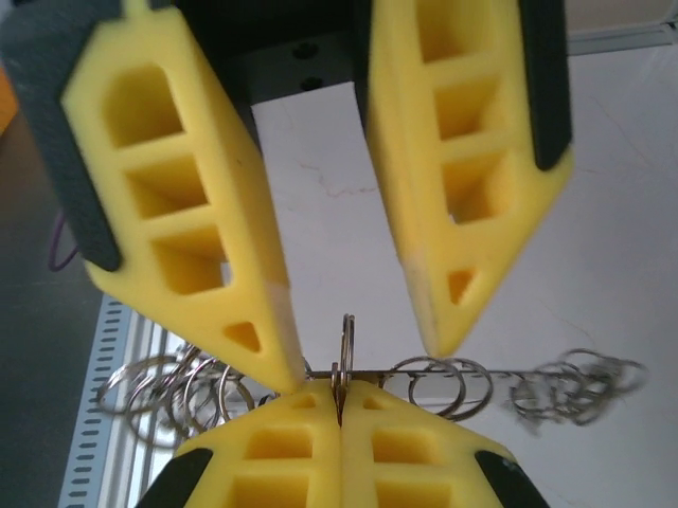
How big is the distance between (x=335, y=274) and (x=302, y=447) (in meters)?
0.408

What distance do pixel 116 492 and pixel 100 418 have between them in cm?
7.6

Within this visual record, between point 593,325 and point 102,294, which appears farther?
point 102,294

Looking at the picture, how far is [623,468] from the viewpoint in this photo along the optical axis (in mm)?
368

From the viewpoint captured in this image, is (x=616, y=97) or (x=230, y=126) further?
(x=616, y=97)

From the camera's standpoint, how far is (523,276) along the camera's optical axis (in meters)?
0.457

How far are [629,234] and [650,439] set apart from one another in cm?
21.7

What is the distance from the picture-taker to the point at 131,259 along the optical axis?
6.4 centimetres

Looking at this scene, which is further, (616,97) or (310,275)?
(616,97)

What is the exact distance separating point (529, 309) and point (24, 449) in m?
0.545

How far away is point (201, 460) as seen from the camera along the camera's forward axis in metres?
0.061

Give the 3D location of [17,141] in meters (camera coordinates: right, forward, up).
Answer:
(-0.484, 0.625, 0.171)

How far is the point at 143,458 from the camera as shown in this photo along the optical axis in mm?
410

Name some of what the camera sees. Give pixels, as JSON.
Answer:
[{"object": "keyring", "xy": [344, 358]}]

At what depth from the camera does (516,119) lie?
0.204 feet

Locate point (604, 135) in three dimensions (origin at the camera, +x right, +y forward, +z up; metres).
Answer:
(0.345, 0.532, 0.152)

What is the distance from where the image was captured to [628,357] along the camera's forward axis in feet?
1.344

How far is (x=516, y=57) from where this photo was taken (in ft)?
0.197
